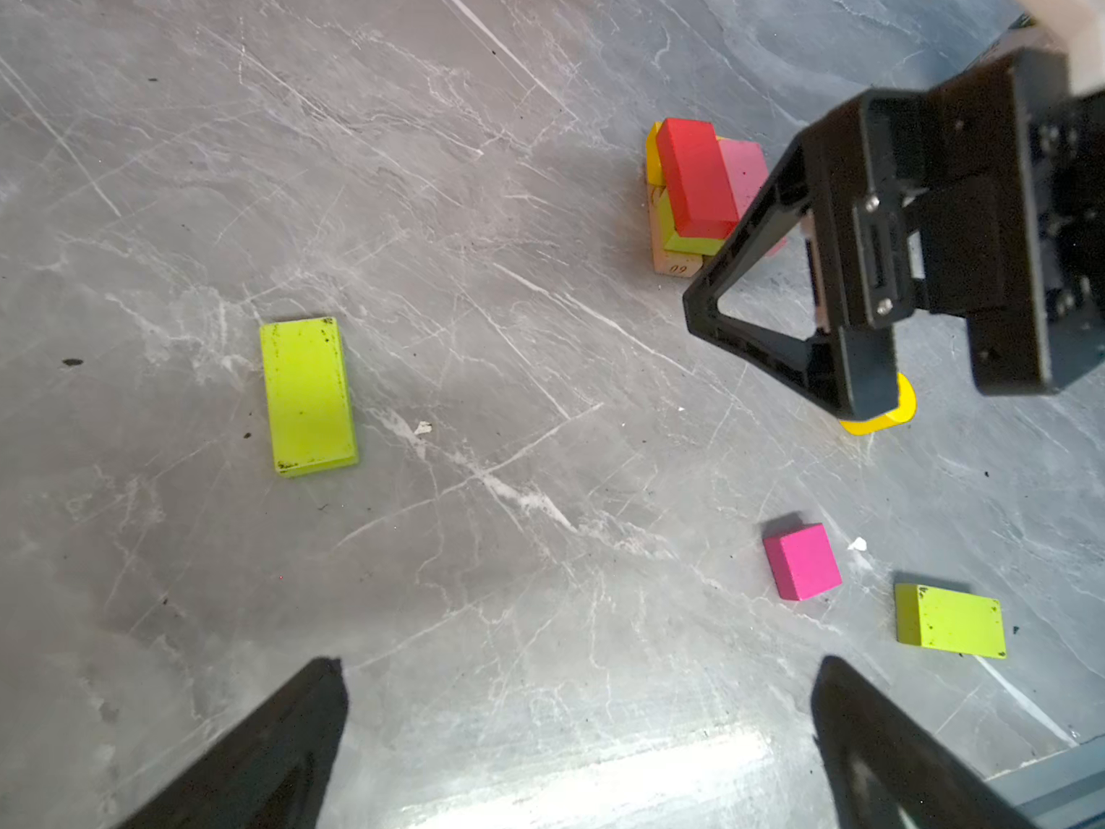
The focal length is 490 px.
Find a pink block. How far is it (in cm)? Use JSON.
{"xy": [801, 553], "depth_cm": 25.2}
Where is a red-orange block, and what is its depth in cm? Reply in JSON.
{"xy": [690, 155], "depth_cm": 26.1}
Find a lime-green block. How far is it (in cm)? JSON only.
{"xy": [304, 363], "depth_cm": 20.8}
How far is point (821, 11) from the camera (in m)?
0.41
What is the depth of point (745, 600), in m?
0.25
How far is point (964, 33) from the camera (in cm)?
47.2
